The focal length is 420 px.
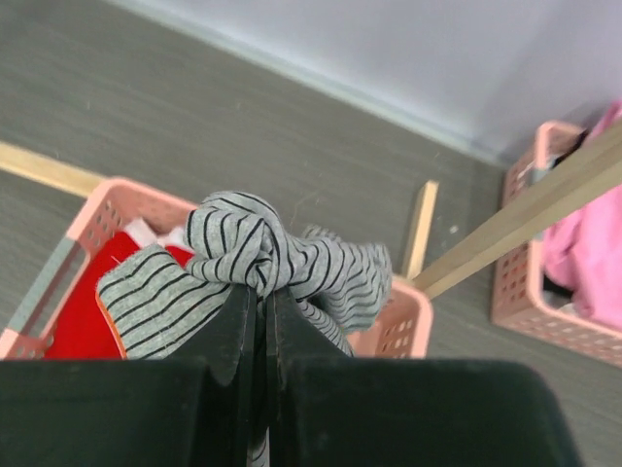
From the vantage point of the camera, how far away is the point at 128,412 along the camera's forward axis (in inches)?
1.17

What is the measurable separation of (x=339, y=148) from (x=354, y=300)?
353 millimetres

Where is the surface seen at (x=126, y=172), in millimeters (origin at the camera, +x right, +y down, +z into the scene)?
(-201, -66, 440)

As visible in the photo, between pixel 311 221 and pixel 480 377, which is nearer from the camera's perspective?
pixel 480 377

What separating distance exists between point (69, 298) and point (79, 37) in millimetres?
359

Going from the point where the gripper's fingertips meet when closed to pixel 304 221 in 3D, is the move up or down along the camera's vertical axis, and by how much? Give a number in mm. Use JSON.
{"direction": "up", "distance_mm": 33}

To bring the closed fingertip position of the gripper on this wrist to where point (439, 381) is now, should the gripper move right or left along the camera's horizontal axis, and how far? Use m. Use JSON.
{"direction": "right", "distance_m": 0.028}

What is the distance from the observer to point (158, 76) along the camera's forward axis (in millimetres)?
498

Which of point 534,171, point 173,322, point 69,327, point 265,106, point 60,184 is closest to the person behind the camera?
point 173,322

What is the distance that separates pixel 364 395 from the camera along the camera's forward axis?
3.2 cm

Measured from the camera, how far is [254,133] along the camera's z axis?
488mm

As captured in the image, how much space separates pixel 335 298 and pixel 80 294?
262 mm

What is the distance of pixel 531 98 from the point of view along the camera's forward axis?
474mm

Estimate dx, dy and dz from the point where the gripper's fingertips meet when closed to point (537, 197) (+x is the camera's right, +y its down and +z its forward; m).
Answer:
(0.139, -0.039, 0.090)

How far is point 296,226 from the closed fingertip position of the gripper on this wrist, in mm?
304

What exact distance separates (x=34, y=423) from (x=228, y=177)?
1.453 feet

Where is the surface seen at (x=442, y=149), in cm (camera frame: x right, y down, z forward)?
(15.7, -10.2, 52.7)

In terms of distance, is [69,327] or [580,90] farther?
[580,90]

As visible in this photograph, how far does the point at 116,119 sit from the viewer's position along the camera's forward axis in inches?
18.23

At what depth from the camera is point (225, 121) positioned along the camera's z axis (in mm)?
489

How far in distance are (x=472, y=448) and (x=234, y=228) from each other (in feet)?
0.385

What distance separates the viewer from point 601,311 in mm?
369

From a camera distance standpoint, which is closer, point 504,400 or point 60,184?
point 504,400

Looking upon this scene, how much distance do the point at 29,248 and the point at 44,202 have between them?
51 millimetres

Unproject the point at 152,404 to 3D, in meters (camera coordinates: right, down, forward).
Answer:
(-0.012, 0.013, 0.030)

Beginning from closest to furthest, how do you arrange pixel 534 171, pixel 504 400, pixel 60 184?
pixel 504 400 < pixel 60 184 < pixel 534 171

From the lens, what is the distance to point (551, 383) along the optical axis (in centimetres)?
43.2
